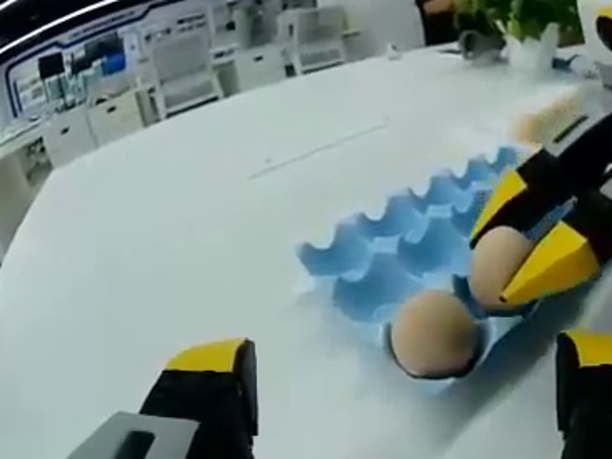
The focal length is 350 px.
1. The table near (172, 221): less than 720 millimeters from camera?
yes
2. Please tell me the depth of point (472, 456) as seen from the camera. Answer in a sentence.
From where the picture was taken, point (472, 456) is about 130 millimeters away.
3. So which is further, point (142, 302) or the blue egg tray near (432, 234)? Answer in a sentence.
Checking point (142, 302) against the blue egg tray near (432, 234), the farther from the camera turns out to be point (142, 302).
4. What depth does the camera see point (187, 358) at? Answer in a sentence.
The estimated depth of point (187, 358) from the camera is 103 millimeters.
